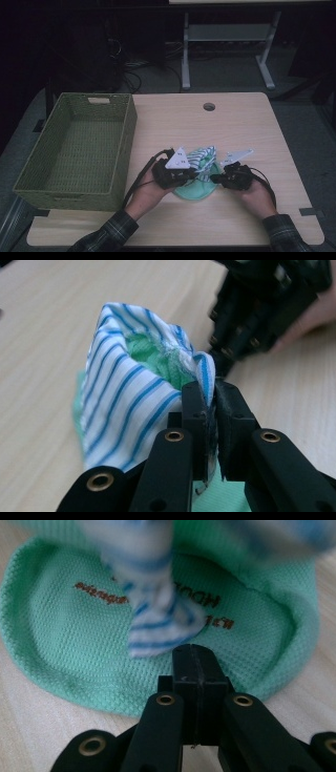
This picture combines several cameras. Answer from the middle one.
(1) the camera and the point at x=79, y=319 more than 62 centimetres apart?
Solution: No.
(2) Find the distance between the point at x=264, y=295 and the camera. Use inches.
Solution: 6.2 inches.
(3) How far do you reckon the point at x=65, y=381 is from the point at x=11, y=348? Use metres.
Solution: 0.103 metres.
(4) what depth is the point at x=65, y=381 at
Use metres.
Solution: 0.250 metres.
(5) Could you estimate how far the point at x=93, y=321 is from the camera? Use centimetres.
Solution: 30.4 centimetres.
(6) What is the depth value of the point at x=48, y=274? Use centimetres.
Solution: 39.2 centimetres.
